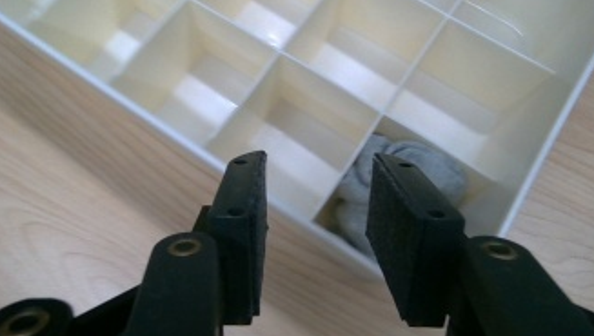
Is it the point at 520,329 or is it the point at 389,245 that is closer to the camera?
the point at 520,329

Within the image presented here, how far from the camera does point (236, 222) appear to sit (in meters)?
0.073

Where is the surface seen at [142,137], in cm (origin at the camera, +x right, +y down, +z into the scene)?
(-9.0, -1.8, 22.8)

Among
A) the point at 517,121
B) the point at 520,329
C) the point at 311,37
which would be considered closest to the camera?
the point at 520,329

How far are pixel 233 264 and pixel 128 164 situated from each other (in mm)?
172

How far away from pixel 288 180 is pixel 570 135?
0.167 metres

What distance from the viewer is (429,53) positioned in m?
0.225

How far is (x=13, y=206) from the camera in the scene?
21.6cm

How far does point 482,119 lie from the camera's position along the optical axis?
23.2cm

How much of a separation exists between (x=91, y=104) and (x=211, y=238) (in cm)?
20.2

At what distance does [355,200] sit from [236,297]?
12.0 centimetres

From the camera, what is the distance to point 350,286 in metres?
0.206

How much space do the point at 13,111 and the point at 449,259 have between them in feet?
0.852

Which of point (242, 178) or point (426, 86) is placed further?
point (426, 86)

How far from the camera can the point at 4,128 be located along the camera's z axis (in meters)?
0.229

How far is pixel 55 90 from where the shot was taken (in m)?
0.236

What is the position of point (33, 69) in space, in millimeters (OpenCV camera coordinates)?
(-164, -61, 240)

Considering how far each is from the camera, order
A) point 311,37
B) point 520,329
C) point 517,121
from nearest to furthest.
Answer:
1. point 520,329
2. point 517,121
3. point 311,37

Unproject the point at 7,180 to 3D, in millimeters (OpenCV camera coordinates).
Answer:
(-166, 7, 220)

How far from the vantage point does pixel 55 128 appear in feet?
0.753

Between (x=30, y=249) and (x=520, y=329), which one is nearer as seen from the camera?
(x=520, y=329)

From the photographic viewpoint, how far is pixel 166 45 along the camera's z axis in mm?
207
